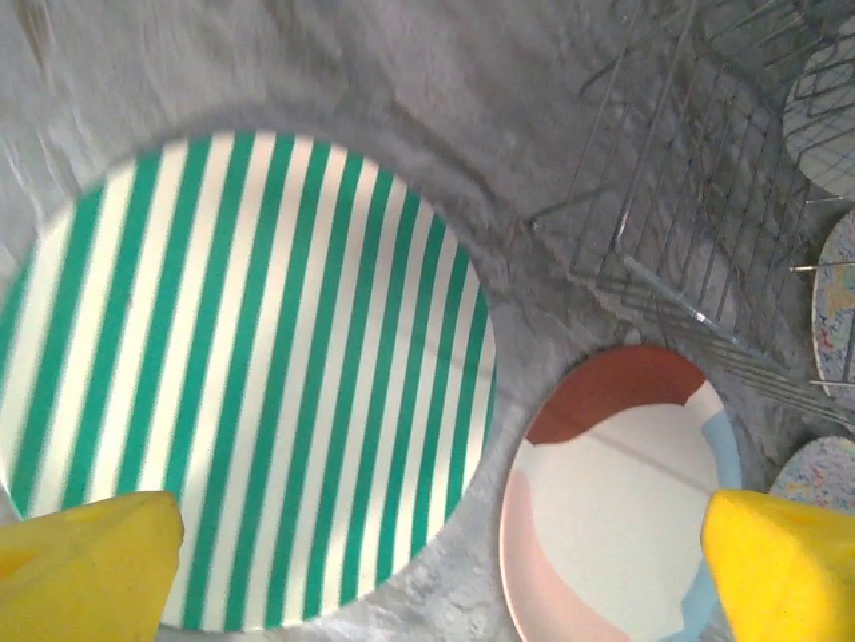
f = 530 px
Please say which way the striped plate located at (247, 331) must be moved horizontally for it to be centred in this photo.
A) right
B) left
A)
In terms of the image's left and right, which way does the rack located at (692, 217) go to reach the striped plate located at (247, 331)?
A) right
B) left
B)
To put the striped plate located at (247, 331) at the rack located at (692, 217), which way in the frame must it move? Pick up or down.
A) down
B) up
B)
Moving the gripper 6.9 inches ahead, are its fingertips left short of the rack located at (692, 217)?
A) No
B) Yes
B)
